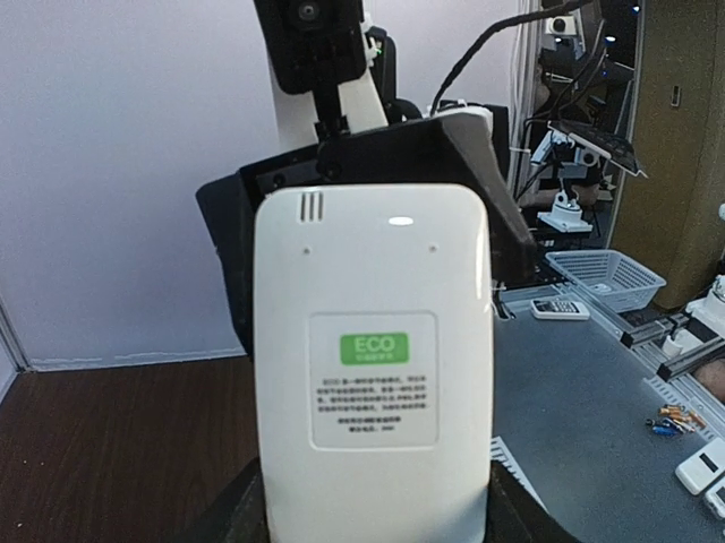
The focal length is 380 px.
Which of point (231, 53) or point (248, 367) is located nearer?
point (231, 53)

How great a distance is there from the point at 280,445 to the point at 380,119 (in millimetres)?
130

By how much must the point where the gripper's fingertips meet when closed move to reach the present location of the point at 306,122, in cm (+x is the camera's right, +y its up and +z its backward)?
(-2.9, 12.1, -5.8)

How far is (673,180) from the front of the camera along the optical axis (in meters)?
2.005

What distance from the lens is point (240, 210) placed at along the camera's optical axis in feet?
0.438

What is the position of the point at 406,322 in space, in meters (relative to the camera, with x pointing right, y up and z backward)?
(0.007, -0.008, -0.079)

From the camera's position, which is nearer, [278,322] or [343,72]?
[278,322]

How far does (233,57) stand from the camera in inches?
18.17

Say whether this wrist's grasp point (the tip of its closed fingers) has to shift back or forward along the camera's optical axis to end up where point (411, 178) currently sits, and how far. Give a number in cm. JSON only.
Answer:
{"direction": "forward", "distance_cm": 3.7}

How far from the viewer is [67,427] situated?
43.2cm

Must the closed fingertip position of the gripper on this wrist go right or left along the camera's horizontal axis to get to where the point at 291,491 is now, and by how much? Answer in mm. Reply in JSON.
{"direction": "left", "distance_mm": 19}

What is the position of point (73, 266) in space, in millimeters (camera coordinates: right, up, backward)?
(-523, 29, -527)

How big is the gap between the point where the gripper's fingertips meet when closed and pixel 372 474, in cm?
1.9

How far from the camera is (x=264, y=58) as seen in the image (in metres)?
0.475

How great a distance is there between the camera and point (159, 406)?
502mm

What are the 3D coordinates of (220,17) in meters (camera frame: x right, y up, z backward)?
(-0.218, 0.381, -0.427)

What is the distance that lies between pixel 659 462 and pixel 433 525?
557 millimetres

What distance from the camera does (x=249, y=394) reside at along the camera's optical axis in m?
0.544

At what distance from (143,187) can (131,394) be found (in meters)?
0.330

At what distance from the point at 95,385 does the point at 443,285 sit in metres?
0.678

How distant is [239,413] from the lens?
0.509m

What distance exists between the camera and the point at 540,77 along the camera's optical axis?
549mm

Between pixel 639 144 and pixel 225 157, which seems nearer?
pixel 225 157

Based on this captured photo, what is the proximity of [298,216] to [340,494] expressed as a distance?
63 mm

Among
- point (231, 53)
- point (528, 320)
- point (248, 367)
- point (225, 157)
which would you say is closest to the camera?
point (231, 53)

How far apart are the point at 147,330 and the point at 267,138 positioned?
0.403 metres

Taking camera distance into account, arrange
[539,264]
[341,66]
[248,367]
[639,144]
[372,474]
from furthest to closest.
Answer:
[639,144], [539,264], [248,367], [341,66], [372,474]
